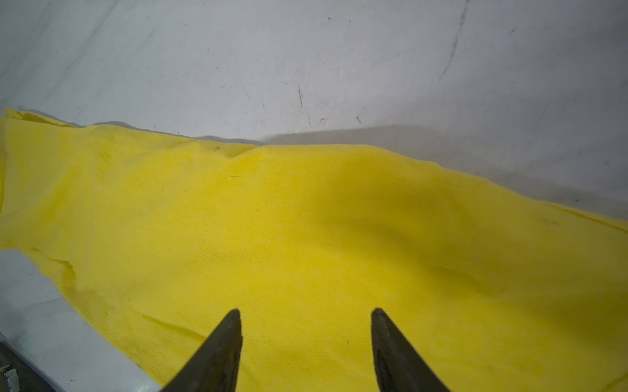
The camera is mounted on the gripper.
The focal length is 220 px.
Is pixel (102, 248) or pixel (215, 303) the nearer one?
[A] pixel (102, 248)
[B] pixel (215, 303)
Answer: [B]
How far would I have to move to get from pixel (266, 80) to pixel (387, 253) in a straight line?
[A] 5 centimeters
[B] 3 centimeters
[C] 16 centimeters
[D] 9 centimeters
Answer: [C]
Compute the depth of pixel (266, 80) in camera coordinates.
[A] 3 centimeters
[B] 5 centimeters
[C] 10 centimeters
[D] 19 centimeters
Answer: [D]
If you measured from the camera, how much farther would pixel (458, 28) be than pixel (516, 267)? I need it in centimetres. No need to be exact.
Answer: 2 centimeters
